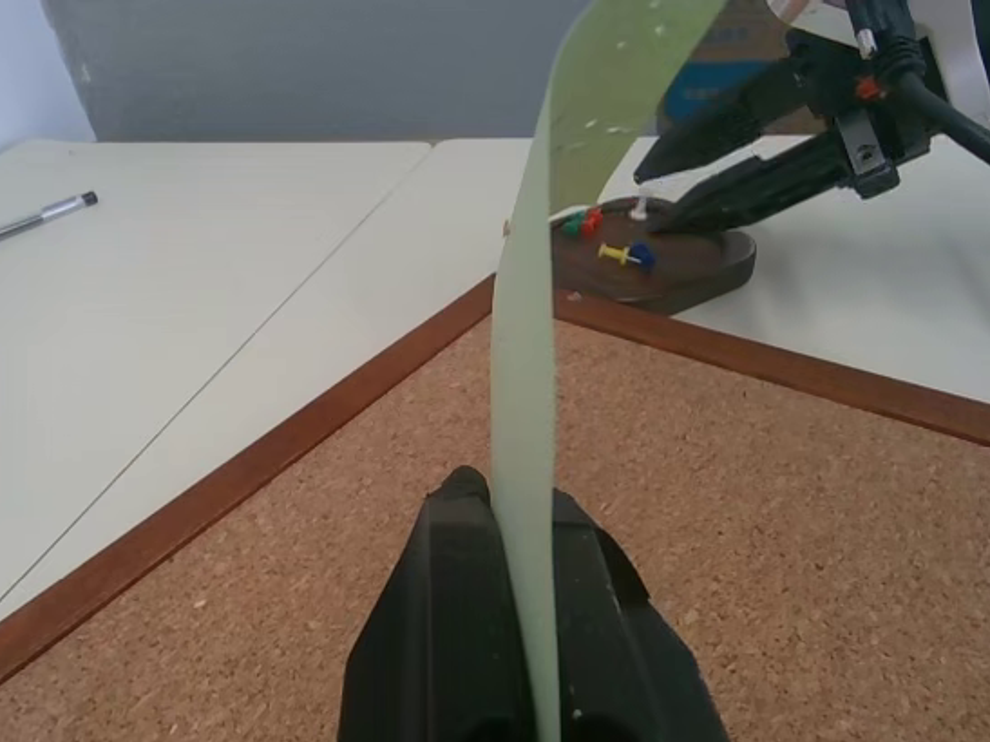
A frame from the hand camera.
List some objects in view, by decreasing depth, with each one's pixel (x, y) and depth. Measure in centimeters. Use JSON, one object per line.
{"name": "push pin", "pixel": [639, 254], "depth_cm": 30.0}
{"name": "dark brown tray", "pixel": [690, 272], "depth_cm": 28.4}

